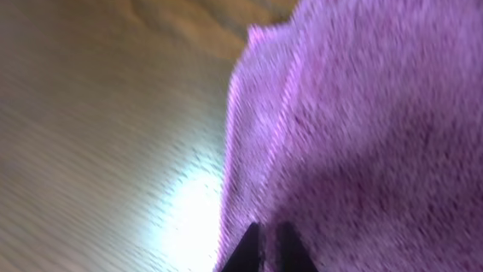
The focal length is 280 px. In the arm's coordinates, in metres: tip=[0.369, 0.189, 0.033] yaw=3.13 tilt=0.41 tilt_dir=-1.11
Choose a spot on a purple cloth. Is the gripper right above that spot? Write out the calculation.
Purple cloth: pixel (386, 113)
Going straight down, the gripper lands at: (279, 220)
Offset right in the picture ~ 0.040 m
Offset up in the picture ~ 0.045 m
Picture right, in the arm's axes = (cos(yaw), sin(yaw)) = (cos(3.13), sin(3.13)) = (-1.000, 0.012)
Picture up, in the arm's axes = (-sin(yaw), cos(yaw)) = (-0.012, -1.000)
Move = offset right * picture right + offset up * picture up = 0.040 * (-1.000, 0.012) + 0.045 * (-0.012, -1.000) = (-0.041, -0.045) m
Target = tip + move = (0.369, 0.189) + (-0.041, -0.045) = (0.328, 0.144) m
Length of the move = sqrt((-0.041)**2 + (-0.045)**2) = 0.061 m
Lined up (within 0.02 m)? 0.061 >= 0.02, so no
